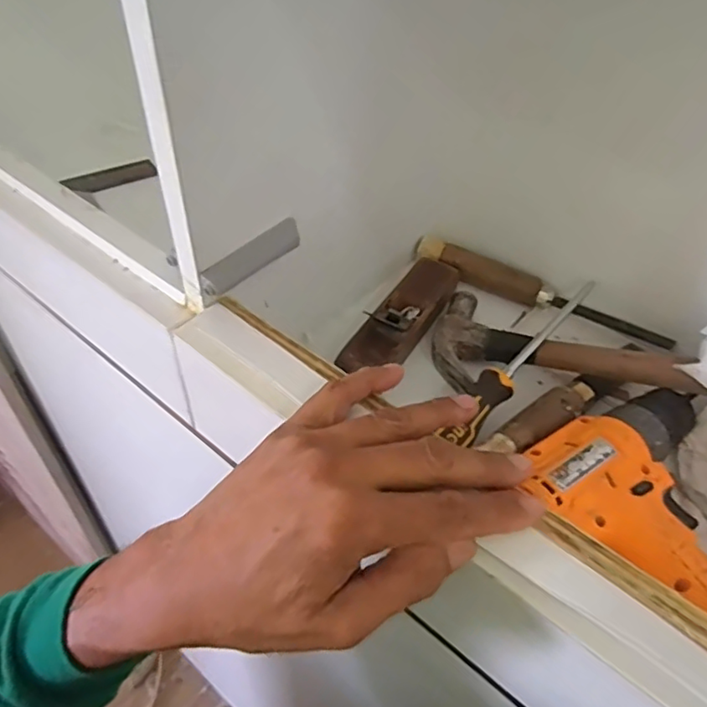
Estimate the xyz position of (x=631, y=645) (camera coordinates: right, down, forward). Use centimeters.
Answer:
(11.7, 12.3, 24.6)

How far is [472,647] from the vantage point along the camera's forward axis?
312 millimetres

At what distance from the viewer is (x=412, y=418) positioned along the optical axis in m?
0.292

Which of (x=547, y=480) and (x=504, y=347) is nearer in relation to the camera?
(x=547, y=480)

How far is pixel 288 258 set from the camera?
424 mm

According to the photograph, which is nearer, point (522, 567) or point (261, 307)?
point (522, 567)

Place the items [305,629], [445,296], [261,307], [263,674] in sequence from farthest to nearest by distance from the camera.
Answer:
1. [263,674]
2. [445,296]
3. [261,307]
4. [305,629]

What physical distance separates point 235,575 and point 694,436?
1.097 ft

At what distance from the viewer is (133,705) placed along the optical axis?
4.234 feet

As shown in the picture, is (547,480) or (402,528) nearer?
(402,528)

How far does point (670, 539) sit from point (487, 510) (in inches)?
5.67

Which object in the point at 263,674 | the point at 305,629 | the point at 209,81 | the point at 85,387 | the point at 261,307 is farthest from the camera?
the point at 263,674

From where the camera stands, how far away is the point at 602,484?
1.143 feet

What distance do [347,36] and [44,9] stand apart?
0.376 m

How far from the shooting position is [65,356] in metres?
0.804

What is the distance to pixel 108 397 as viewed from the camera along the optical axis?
855 millimetres

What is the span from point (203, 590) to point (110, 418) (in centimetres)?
68.7

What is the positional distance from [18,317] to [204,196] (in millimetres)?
543

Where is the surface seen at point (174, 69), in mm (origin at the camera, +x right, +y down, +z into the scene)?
(-84, -133, 274)

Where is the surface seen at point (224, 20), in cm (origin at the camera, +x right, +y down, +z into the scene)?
(-6.4, -16.4, 28.7)

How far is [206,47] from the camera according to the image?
28.5 centimetres

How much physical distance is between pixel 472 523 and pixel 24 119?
62.2 cm

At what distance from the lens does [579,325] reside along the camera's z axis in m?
0.509
